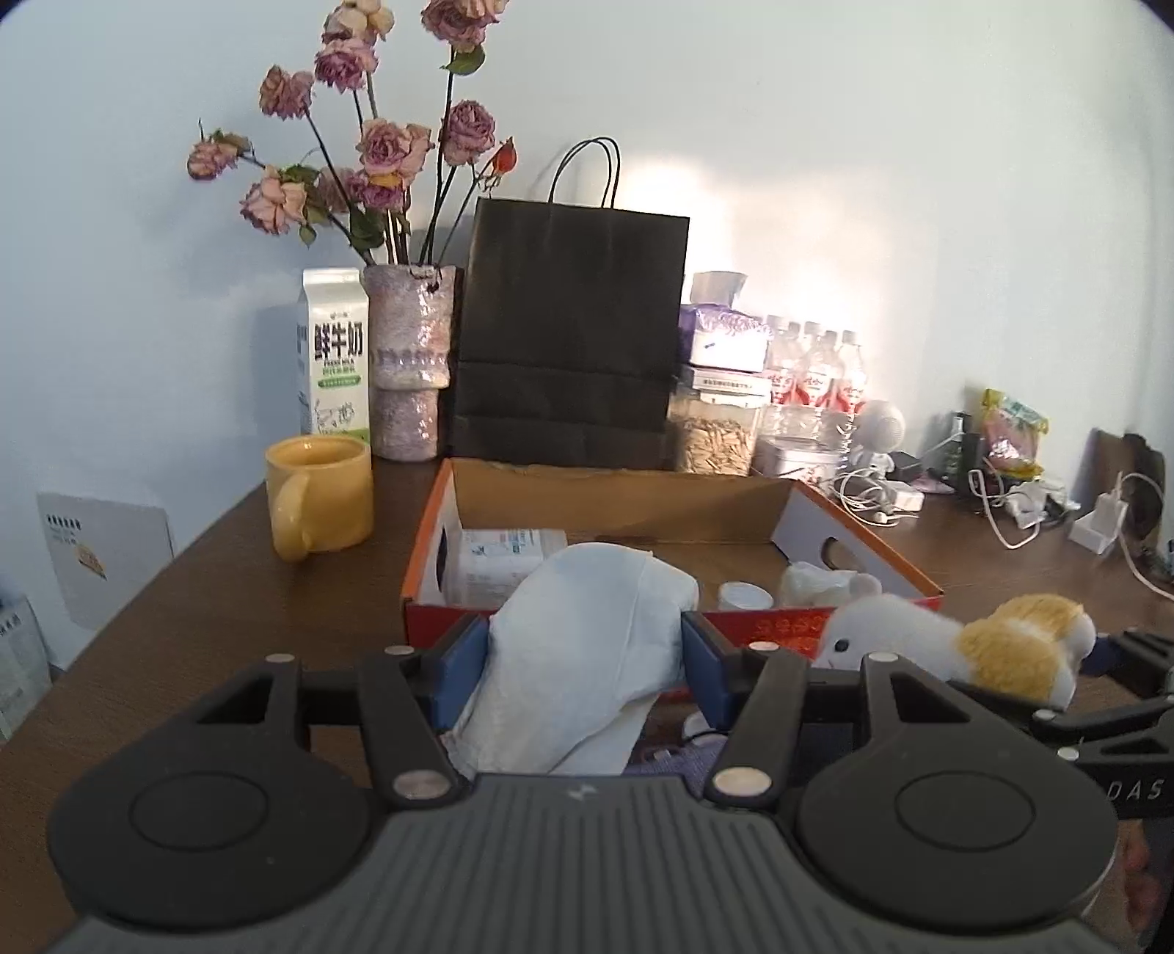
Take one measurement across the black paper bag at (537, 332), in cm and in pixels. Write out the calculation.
Physical size: about 25.2 cm
Endpoints: (460, 325), (676, 345)
Size in the image = sqrt((676 - 460)^2 + (345 - 325)^2) = 217 px
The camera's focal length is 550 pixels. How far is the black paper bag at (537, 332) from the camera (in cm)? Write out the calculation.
Depth = focal length * physical size / size in the image = 550 * 25.2 / 217 = 63.9 cm
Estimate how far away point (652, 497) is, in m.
0.484
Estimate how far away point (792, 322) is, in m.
0.717
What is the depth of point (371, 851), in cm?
4.5
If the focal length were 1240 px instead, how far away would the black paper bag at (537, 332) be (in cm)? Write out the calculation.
Depth = focal length * physical size / size in the image = 1240 * 25.2 / 217 = 144.0 cm
